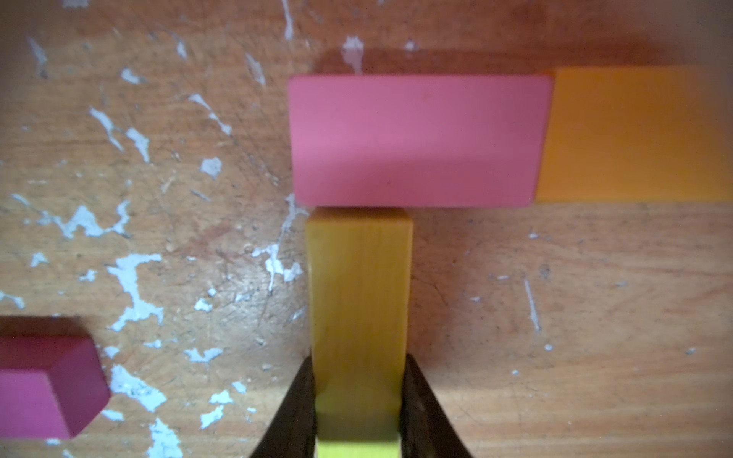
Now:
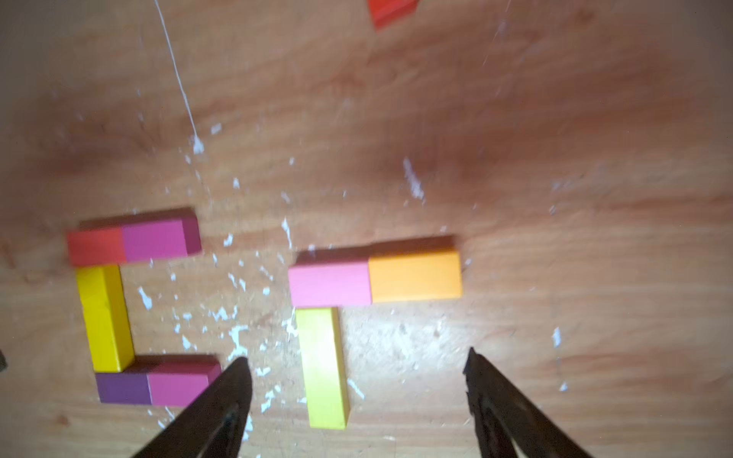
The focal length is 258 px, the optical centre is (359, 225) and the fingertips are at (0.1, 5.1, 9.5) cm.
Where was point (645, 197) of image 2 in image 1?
out of view
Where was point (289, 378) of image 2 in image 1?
[269, 367]
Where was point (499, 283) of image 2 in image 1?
out of view
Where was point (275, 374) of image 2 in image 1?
[235, 361]
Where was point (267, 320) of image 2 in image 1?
[214, 242]
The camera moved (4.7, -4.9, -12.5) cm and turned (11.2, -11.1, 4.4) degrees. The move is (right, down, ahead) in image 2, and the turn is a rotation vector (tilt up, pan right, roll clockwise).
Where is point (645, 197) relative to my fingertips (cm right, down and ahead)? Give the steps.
Same point in image 1: out of view, so can't triangulate
Depth by eye: about 16.1 cm
Right of the camera: about 18.0 cm
Down from the camera: about -1.6 cm
From the fingertips = (right, down, depth) - fingertips = (18.0, -1.6, 16.1) - (0.1, 5.1, 9.5) = (17.9, -6.7, 6.6) cm
Would closing now pinch that exact spot? no
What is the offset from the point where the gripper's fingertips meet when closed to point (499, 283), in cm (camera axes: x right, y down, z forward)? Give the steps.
Same point in image 1: out of view, so can't triangulate
Depth by eye: about 18.1 cm
Right of the camera: about 9.9 cm
Down from the camera: about 3.8 cm
From the fingertips = (right, down, depth) - fingertips = (9.9, 3.8, 18.1) - (0.1, 5.1, 9.5) = (9.8, -1.3, 8.6) cm
Would closing now pinch that exact spot? no
